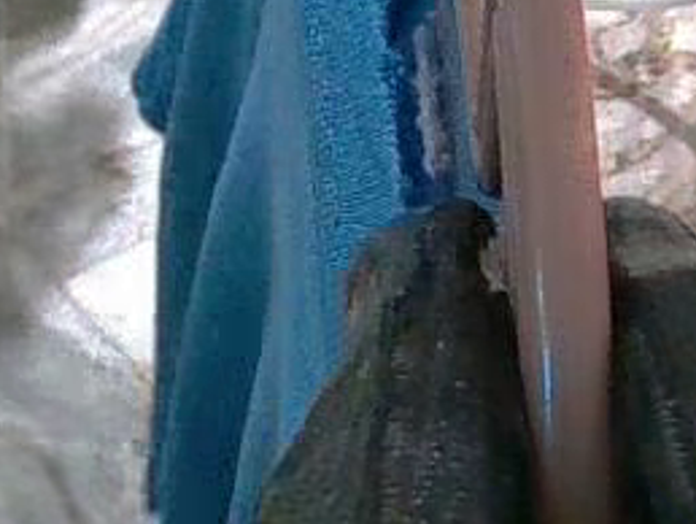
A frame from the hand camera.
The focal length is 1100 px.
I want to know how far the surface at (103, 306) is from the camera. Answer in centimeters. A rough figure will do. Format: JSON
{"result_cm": 92}

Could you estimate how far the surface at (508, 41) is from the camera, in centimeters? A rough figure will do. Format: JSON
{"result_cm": 8}

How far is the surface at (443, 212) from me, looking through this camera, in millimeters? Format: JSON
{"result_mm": 80}

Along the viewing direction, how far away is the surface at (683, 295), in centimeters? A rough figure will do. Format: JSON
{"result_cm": 7}

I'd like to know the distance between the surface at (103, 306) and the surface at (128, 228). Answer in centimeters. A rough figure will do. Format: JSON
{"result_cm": 7}

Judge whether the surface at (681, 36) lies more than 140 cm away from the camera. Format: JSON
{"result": false}

